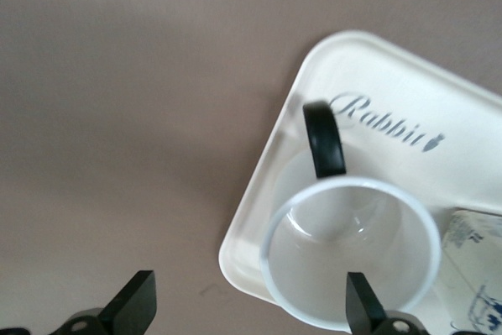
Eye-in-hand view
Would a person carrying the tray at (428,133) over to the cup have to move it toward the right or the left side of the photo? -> left
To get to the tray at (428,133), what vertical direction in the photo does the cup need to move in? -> up
